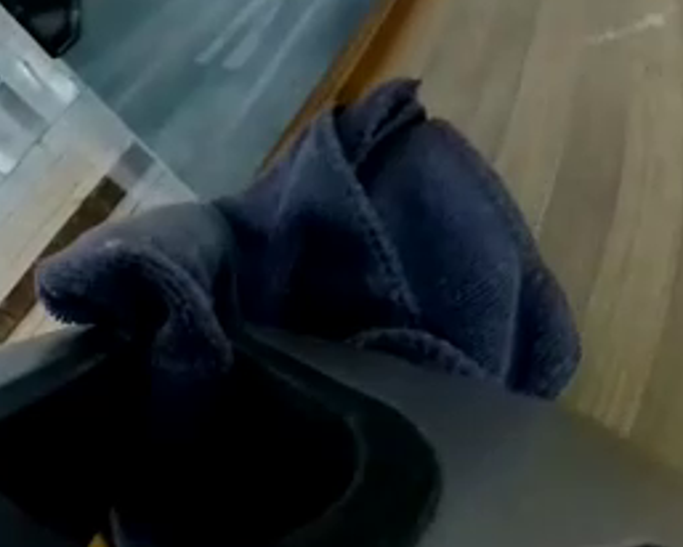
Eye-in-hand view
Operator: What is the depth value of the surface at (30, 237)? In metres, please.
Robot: 0.936 metres
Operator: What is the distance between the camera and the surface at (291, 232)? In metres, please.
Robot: 0.118 metres
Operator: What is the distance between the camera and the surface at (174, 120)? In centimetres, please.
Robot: 18.3 centimetres
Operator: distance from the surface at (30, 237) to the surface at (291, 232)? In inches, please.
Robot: 46.8 inches
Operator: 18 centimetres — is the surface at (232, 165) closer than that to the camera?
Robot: No
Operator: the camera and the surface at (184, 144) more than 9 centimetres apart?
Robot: Yes
